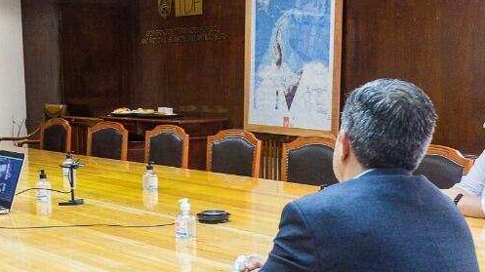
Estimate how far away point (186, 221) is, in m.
2.656
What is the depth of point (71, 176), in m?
3.473
